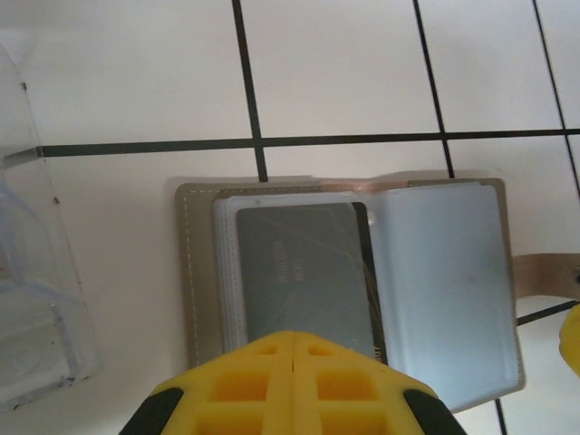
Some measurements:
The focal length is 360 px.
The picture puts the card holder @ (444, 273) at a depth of 15.7 centimetres.
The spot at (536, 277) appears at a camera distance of 18.9 centimetres.
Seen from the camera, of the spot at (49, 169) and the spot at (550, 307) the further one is the spot at (550, 307).
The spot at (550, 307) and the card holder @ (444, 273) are 8.5 centimetres apart.
